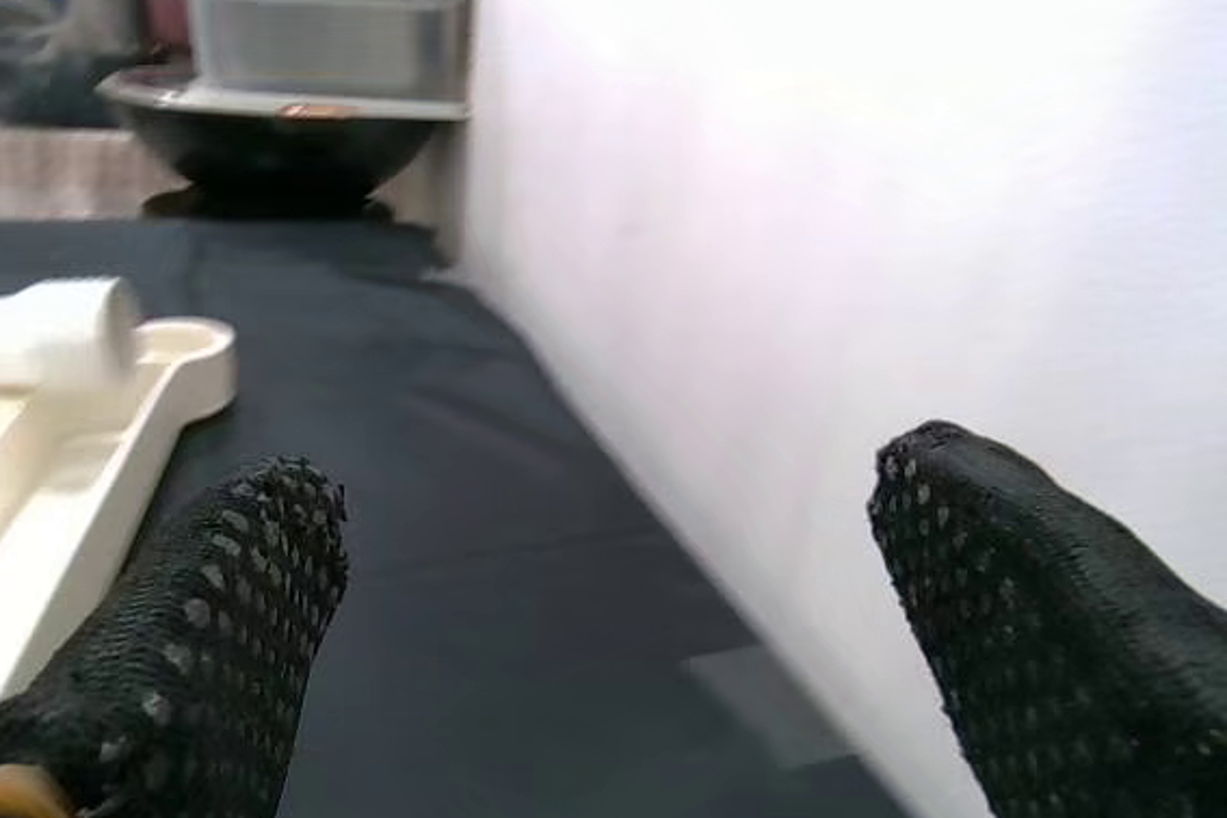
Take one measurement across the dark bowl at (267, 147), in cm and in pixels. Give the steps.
True size ≈ 26.6 cm
Endpoints: (121, 117), (396, 174)
Apparent size = √((396 − 121)² + (174 − 117)²) = 281 px
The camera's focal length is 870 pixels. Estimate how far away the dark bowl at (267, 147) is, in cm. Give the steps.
Depth = focal length × true size / apparent size = 870 × 26.6 / 281 = 82.4 cm
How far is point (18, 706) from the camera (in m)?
0.058
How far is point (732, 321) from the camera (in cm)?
42.7
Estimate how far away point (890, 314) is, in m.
0.320
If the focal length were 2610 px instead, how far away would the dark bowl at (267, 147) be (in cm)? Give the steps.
Depth = focal length × true size / apparent size = 2610 × 26.6 / 281 = 247.1 cm
